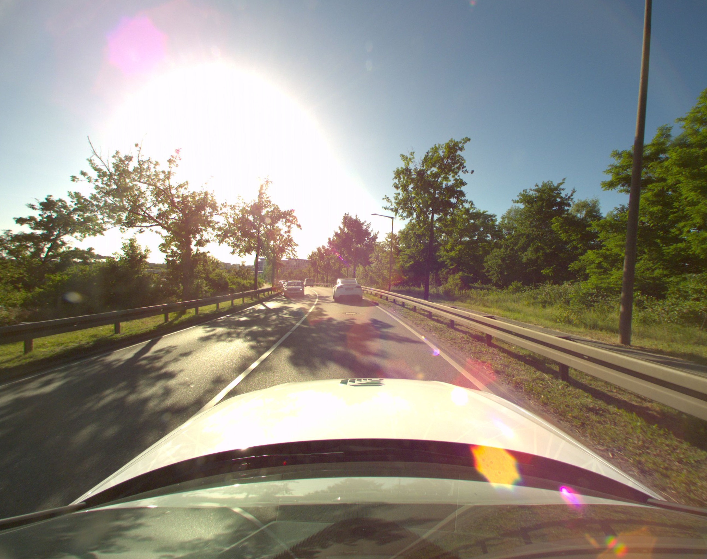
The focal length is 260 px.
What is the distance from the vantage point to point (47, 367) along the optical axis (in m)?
4.77

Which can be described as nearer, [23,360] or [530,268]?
[23,360]

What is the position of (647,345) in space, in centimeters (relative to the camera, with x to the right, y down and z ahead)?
(687, 158, 629)

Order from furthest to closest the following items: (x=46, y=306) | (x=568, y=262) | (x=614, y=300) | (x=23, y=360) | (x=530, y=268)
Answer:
(x=530, y=268) → (x=568, y=262) → (x=614, y=300) → (x=46, y=306) → (x=23, y=360)

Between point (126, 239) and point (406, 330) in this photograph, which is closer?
point (406, 330)

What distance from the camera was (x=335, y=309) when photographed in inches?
523

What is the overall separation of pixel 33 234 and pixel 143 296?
9.54m

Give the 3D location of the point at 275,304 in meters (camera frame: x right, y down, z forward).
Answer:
(-5.31, 1.67, 17.01)

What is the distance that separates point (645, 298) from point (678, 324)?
183cm

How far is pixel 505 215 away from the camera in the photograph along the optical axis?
35.0 metres

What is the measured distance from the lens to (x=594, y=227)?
14.2m

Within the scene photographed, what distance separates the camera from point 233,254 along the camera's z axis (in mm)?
22376

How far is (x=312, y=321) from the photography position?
960 centimetres

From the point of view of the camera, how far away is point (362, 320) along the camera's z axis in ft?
32.2

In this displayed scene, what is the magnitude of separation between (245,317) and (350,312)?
448cm

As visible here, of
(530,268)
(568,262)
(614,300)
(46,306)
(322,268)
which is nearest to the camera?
(46,306)

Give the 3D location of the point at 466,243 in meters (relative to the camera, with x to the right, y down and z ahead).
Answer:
(13.58, -4.36, 33.44)

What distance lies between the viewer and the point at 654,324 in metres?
8.30

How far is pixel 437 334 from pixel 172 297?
52.3ft

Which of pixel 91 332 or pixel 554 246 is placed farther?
pixel 554 246

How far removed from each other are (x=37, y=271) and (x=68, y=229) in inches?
122

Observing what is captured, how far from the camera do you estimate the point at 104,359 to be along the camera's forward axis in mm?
5332

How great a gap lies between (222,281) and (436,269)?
27.1 m
